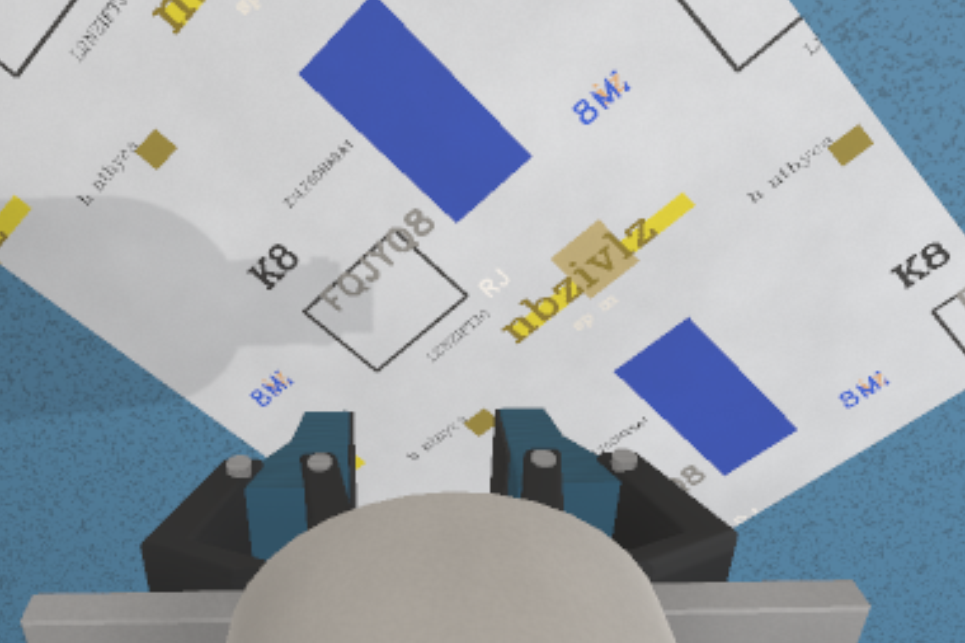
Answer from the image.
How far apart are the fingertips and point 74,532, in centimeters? 18.3 cm
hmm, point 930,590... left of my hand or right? right
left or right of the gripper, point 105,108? left
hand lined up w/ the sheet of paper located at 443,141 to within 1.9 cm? no
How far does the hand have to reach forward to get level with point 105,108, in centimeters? 7.8 cm
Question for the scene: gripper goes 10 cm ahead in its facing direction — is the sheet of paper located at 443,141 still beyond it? no
